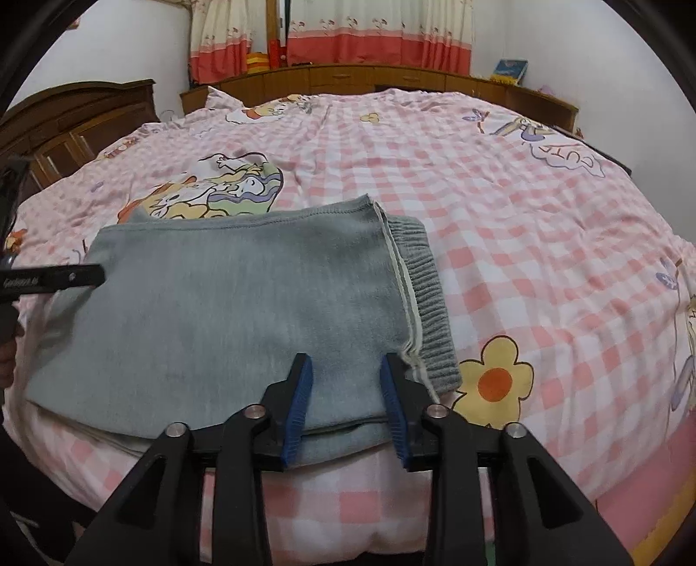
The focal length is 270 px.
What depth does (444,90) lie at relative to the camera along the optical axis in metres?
1.693

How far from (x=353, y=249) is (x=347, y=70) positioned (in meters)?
2.278

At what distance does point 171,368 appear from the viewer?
0.120 m

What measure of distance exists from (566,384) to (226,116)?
95.8 centimetres

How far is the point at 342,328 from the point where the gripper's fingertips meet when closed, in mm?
20

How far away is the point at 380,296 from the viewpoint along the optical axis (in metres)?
0.138

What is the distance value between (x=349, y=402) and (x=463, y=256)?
0.396ft

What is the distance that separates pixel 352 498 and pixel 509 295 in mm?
139

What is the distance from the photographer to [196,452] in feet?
0.196

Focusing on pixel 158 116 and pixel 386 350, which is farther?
pixel 158 116

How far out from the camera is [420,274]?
14.3cm

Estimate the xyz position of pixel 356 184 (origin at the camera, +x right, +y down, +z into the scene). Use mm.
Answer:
(9, -120, 281)

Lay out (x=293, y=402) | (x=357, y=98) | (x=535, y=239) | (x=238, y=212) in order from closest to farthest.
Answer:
(x=293, y=402) → (x=535, y=239) → (x=238, y=212) → (x=357, y=98)

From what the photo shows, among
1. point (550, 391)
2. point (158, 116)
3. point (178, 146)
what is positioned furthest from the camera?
point (158, 116)

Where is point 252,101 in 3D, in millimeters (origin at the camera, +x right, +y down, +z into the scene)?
(-802, -1596, 1714)

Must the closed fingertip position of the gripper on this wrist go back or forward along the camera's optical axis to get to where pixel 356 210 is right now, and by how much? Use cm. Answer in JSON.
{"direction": "forward", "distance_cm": 4.0}

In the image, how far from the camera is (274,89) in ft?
5.482

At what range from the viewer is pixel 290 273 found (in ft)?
0.513

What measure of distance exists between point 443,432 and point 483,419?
0.188 feet

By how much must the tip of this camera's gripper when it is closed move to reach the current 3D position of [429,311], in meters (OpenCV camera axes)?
(0.040, -0.028, 0.002)

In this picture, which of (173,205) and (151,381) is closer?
(151,381)

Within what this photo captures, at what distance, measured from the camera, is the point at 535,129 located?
0.390 m

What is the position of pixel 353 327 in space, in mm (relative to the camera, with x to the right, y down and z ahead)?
(3, 17, 131)

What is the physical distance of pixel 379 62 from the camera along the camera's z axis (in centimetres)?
165.7

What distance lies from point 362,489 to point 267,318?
0.098 m

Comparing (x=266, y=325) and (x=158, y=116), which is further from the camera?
(x=158, y=116)

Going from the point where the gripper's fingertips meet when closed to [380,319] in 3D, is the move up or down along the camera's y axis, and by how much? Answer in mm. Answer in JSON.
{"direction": "up", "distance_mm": 23}
